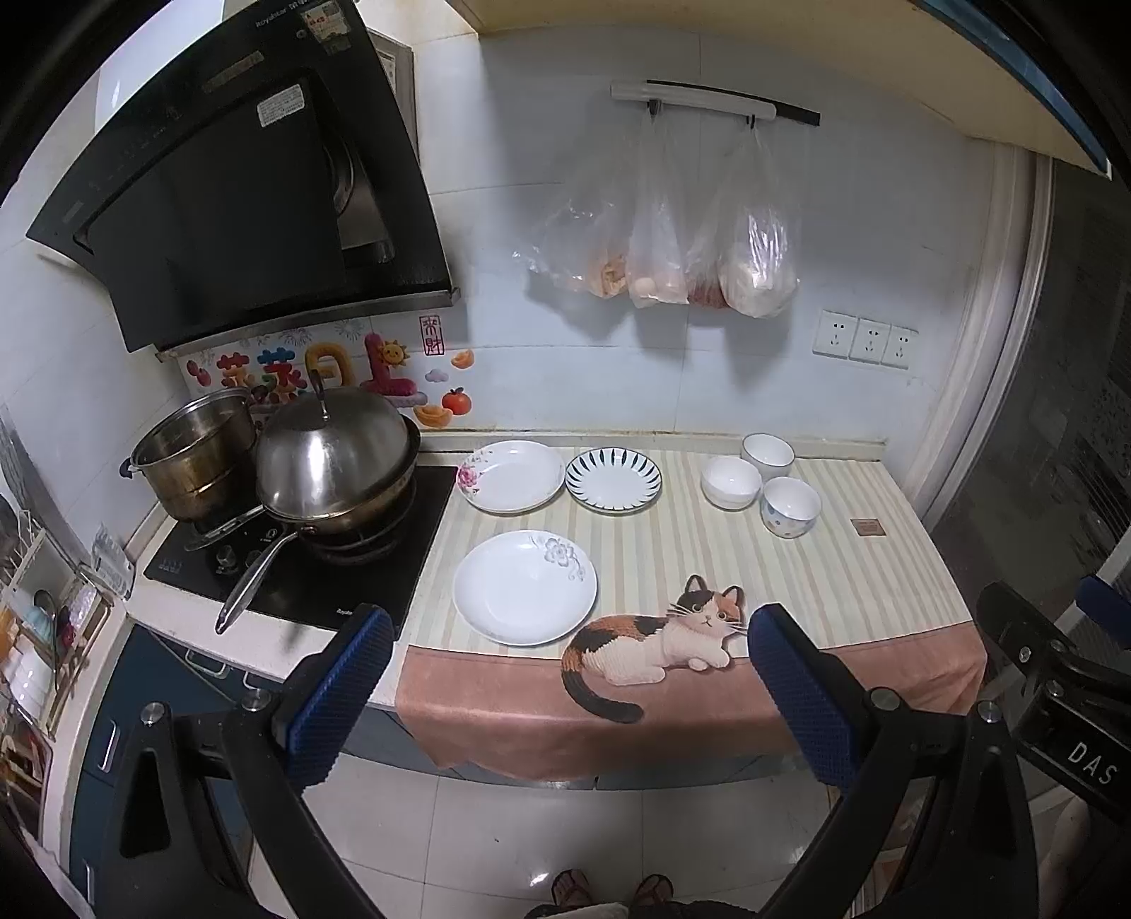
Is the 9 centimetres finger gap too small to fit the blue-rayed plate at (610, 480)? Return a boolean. True
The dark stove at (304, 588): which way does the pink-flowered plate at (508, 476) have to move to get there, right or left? Left
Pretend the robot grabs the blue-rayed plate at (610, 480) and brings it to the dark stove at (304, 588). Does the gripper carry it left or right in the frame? Left
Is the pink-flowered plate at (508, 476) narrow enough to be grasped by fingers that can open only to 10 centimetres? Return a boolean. False
